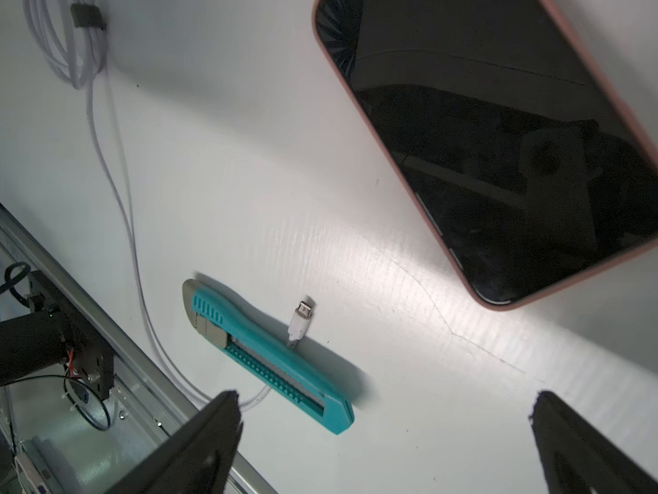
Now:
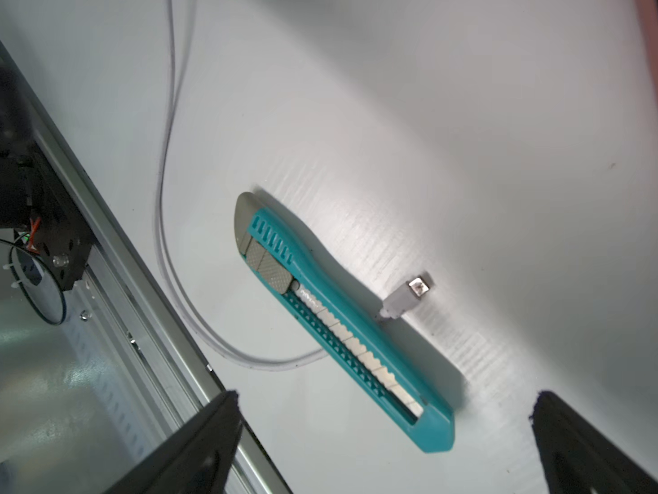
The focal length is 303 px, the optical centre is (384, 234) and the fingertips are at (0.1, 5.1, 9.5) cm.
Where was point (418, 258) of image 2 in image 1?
[298, 287]
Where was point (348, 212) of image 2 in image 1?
[247, 268]
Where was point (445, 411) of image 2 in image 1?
[337, 396]
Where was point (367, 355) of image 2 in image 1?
[286, 374]
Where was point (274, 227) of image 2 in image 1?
[208, 299]
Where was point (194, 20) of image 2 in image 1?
[124, 157]
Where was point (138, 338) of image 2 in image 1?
[160, 419]
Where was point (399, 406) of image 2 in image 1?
[313, 405]
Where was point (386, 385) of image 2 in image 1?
[303, 392]
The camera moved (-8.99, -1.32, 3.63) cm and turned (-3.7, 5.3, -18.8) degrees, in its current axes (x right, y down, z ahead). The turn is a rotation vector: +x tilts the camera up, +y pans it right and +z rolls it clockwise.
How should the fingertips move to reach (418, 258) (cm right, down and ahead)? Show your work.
Match in image 1: (298, 287)
Lens distortion: small
Corrected for the turn = (298, 287) rotated by (3.7, -5.3, 18.8) degrees = (258, 233)
Parallax in x = 258 - 418 = -160 px
Pixels from centre = 258 - 384 = -126 px
Depth = (focal length * move right - pixels from centre * move ahead) / parallax = (303 * (-8.99) - (-126) * 3.63) / (-160) = (-2723.97 - (-457.38)) / (-160) = -2266.59 / (-160) = 14.2 cm
Right of the camera = (x - centre x) * depth / focal length = (418 - 384) * 14.2 / 303 = 1.6 cm
Down from the camera = (y - centre y) * depth / focal length = (258 - 234) * 14.2 / 303 = 1.1 cm
Offset = (right, down, depth) - fingertips = (1.6, 1.1, 14.2) - (0.1, 5.1, 9.5) = (1.5, -4.0, 4.7) cm
Between the fingers? no
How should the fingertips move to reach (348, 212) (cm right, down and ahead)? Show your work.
Match in image 1: (247, 268)
Lens distortion: small
Corrected for the turn = (247, 268) rotated by (3.7, -5.3, 18.8) degrees = (212, 197)
Parallax in x = 212 - 348 = -136 px
Pixels from centre = 212 - 384 = -172 px
Depth = (focal length * move right - pixels from centre * move ahead) / parallax = (303 * (-8.99) - (-172) * 3.63) / (-136) = (-2723.97 - (-624.36)) / (-136) = -2099.61 / (-136) = 15.4 cm
Right of the camera = (x - centre x) * depth / focal length = (348 - 384) * 15.4 / 303 = -1.8 cm
Down from the camera = (y - centre y) * depth / focal length = (212 - 234) * 15.4 / 303 = -1.1 cm
Offset = (right, down, depth) - fingertips = (-1.8, -1.1, 15.4) - (0.1, 5.1, 9.5) = (-1.9, -6.2, 5.9) cm
Between the fingers? no
